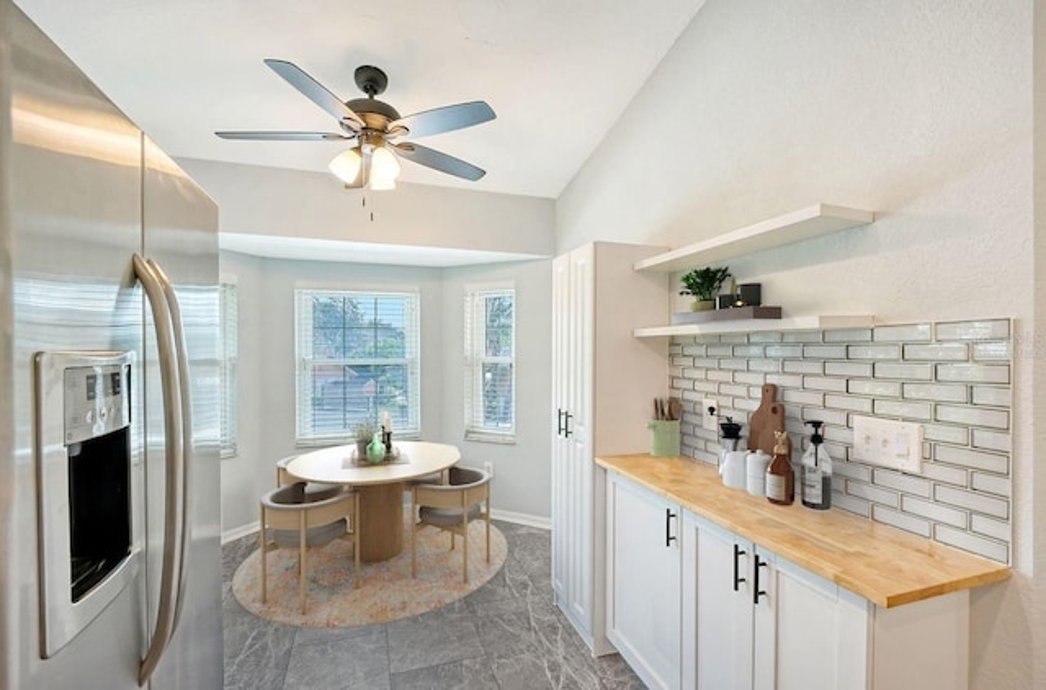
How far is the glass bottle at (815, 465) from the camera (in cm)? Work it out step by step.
Edge pixels: (816, 420), (816, 509)
Actual span ~ 31.1 cm
Apparent span = 509 - 420 = 89 px
Focal length ~ 470 px
Depth = focal length * actual span / apparent span = 470 * 31.1 / 89 = 164.2 cm
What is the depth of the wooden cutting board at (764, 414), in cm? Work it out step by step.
Edge pixels: (770, 383), (765, 453)
Actual span ~ 28.4 cm
Apparent span = sqrt((770 - 765)**2 + (453 - 383)**2) = 70 px
Depth = focal length * actual span / apparent span = 470 * 28.4 / 70 = 190.7 cm
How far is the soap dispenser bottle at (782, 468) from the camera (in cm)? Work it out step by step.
Edge pixels: (780, 431), (780, 505)
Actual span ~ 26.4 cm
Apparent span = 505 - 431 = 74 px
Depth = focal length * actual span / apparent span = 470 * 26.4 / 74 = 167.7 cm
